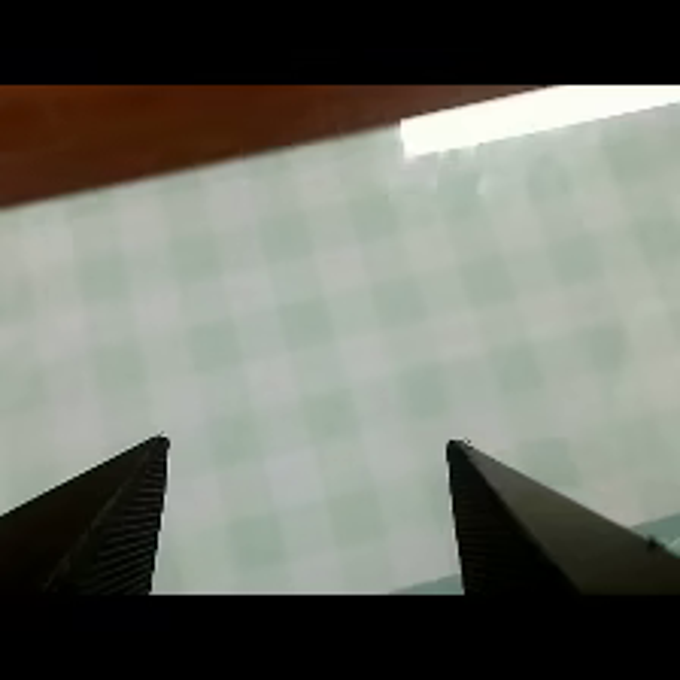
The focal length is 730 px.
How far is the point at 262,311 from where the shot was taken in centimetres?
59.8

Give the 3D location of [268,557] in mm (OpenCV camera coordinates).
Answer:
(-36, 153, 545)

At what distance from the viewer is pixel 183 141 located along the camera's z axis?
0.656m

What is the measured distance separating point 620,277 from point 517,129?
0.159m

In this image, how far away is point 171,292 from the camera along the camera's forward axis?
602mm

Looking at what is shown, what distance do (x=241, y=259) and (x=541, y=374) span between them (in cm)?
26.3

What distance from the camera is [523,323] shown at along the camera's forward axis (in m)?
0.598

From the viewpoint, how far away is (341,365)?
58.6 cm

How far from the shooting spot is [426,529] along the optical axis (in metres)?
0.552

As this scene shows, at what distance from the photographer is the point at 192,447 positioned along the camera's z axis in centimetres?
56.7

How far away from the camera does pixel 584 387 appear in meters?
0.584

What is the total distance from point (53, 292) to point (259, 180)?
0.647ft

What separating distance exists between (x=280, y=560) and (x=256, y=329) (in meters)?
0.182

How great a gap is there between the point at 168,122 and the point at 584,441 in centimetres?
45.2

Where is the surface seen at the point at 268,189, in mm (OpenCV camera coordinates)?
(-42, -140, 627)

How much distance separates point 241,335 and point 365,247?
0.128 metres

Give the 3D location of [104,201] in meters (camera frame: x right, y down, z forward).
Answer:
(-0.182, -0.129, 0.625)

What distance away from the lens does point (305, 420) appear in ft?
1.882
